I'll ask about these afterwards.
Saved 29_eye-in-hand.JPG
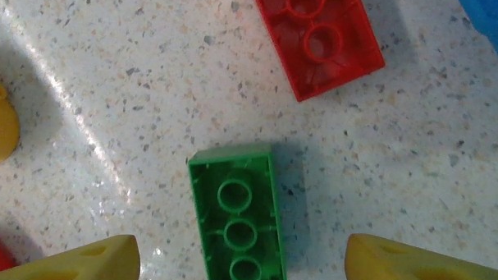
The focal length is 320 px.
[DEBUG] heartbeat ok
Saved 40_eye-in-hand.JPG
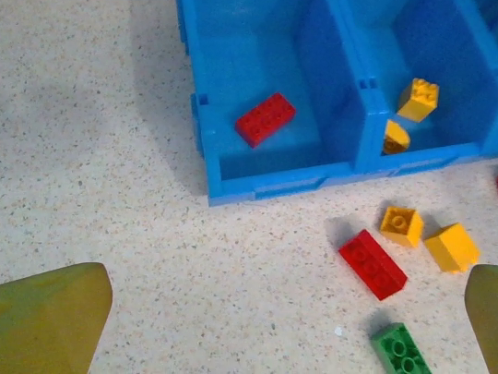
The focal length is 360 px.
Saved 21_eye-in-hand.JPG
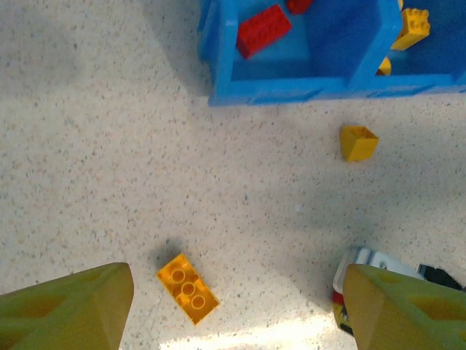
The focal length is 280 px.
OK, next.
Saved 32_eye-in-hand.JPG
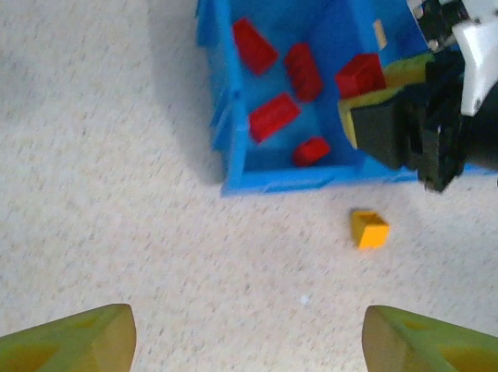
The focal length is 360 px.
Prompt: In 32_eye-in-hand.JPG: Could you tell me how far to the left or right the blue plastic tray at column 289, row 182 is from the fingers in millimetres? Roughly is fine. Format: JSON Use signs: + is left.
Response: {"left_mm": -40}

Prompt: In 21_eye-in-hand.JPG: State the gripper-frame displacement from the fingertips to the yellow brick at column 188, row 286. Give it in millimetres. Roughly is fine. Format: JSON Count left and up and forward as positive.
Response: {"left_mm": 47, "up_mm": -148, "forward_mm": 126}

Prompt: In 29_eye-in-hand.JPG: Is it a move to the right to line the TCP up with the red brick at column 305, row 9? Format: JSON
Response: {"estimate": true}

